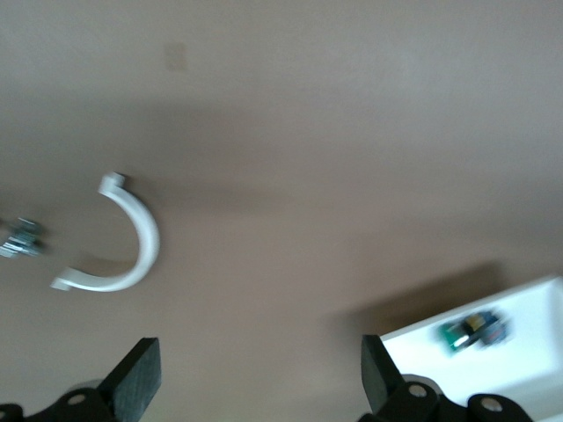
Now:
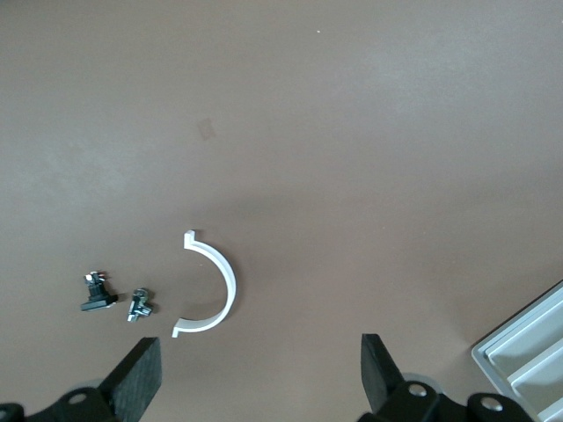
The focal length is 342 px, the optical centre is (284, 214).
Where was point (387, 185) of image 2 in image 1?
[358, 201]
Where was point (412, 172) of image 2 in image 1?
[388, 197]
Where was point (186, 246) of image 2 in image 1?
[101, 191]
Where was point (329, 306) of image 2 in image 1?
[251, 302]
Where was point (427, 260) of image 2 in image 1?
[366, 287]
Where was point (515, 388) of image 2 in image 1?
out of view
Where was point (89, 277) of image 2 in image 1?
out of view
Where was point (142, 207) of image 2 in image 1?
[57, 123]
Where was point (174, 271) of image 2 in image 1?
[80, 213]
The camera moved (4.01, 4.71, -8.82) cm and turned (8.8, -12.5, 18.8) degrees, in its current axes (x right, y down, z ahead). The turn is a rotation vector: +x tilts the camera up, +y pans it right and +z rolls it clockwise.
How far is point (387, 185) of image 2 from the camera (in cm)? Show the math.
Match in image 1: (358, 201)
Lens distortion: small
Corrected for the turn = (358, 201) rotated by (-8.8, 12.5, -18.8) degrees = (440, 216)
Disparity in x = 440 − 387 = 53 px
Pixels from centre = 440 − 284 = 156 px
Depth = (focal length × move right − pixels from centre × move ahead) ÷ disparity = (342 × 4.01 − 156 × (-8.82)) ÷ 53 = (1371.42 − (-1375.92)) ÷ 53 = 2747.34 ÷ 53 = 51.8 cm
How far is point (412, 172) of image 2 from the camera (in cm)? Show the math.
Match in image 1: (388, 197)
Lens distortion: small
Corrected for the turn = (388, 197) rotated by (-8.8, 12.5, -18.8) degrees = (471, 201)
Disparity in x = 471 − 412 = 59 px
Pixels from centre = 471 − 284 = 187 px
Depth = (focal length × move right − pixels from centre × move ahead) ÷ disparity = (342 × 4.01 − 187 × (-8.82)) ÷ 59 = (1371.42 − (-1649.34)) ÷ 59 = 3020.76 ÷ 59 = 51.2 cm
